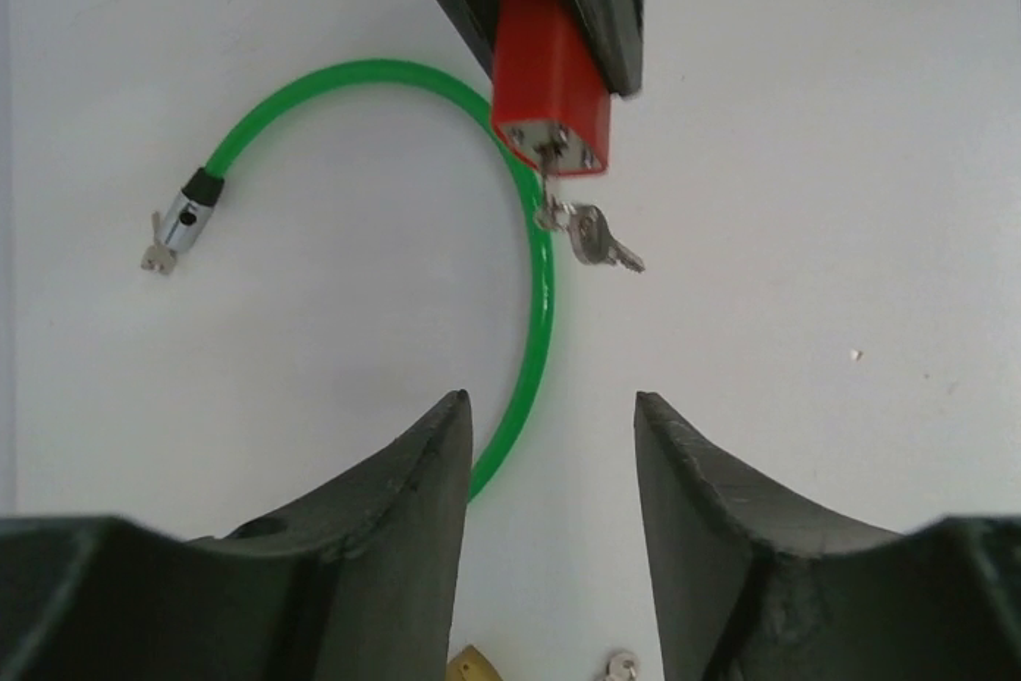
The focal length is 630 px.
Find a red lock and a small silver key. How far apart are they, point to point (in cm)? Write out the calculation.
Red lock: at (549, 100), depth ≈ 12.2 cm
Small silver key: at (596, 248), depth ≈ 15.4 cm
Offset in the image plane ≈ 2.7 cm
Depth offset = 15.4 - 12.2 = 3.2 cm
Total distance = √(offset in the image plane² + depth offset²) = √(2.7² + 3.2²) = 4.2 cm
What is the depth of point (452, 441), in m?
0.117
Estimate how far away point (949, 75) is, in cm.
26.4
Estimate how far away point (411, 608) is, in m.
0.085
